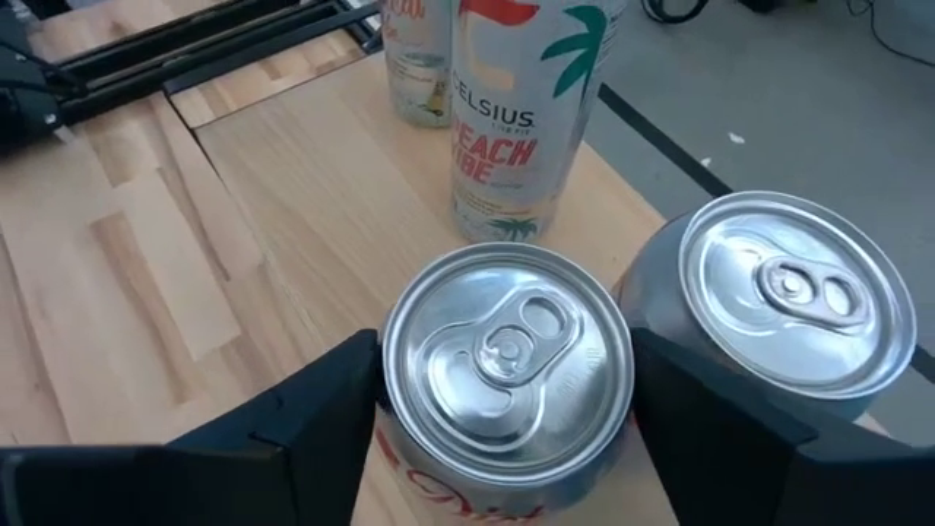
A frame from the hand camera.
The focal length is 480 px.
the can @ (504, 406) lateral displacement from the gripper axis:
0.1 in to the left
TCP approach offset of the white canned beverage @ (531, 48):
2.4 in
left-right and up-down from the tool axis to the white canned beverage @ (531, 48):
0.4 in to the right, then 2.6 in up
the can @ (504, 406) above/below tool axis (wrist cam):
0.1 in down
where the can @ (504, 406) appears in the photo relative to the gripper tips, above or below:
below
